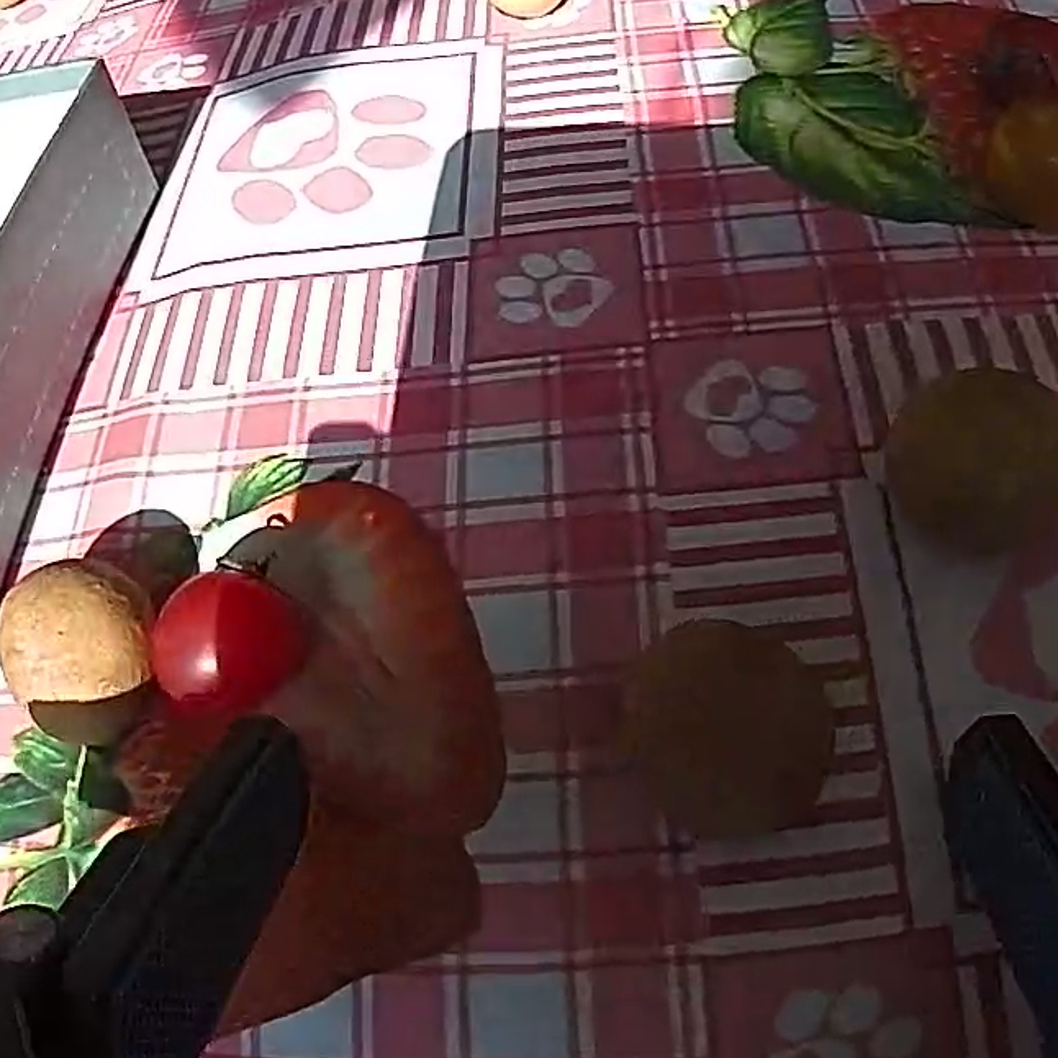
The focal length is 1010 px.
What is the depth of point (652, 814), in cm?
11.9
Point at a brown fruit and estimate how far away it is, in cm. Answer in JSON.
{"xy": [729, 726], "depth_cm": 10.7}
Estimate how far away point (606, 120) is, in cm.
19.3
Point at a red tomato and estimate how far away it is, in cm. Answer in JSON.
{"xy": [228, 637], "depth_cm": 12.0}
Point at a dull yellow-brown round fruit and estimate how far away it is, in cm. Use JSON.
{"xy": [985, 452], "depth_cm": 12.1}
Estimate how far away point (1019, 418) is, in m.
0.122
